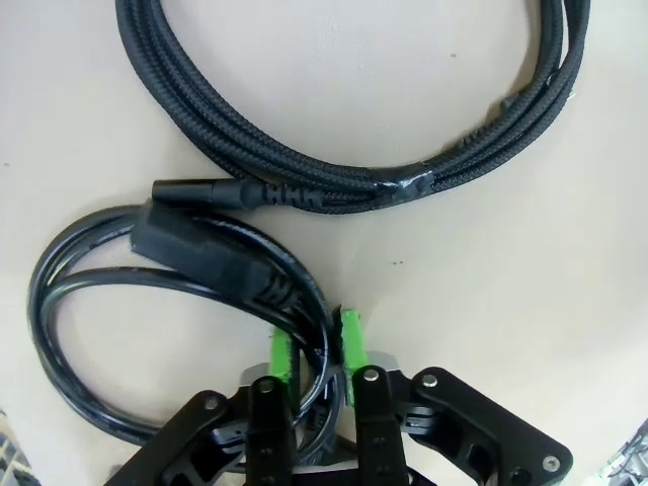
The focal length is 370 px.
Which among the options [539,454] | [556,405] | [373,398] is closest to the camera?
[539,454]

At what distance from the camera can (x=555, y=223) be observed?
0.472 feet

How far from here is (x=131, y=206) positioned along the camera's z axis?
126mm

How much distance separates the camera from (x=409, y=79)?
0.12 m

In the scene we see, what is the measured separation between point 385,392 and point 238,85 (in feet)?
0.36

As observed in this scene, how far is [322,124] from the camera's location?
0.12 metres

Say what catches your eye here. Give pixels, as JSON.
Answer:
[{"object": "braided cable", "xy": [334, 186]}]

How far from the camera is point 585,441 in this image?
0.24m

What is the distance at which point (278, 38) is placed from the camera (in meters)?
0.11

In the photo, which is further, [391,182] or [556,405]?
[556,405]

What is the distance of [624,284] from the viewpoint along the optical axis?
0.539 feet

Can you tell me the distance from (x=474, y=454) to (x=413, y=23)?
0.14 m

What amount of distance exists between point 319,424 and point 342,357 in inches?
1.69

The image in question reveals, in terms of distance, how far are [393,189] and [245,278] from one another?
0.06 m

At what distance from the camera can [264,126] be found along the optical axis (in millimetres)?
120

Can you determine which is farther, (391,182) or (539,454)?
(391,182)

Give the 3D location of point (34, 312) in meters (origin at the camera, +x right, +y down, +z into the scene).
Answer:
(-0.138, 0.030, 0.135)

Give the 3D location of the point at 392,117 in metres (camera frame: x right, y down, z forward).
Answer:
(0.024, -0.046, 0.122)
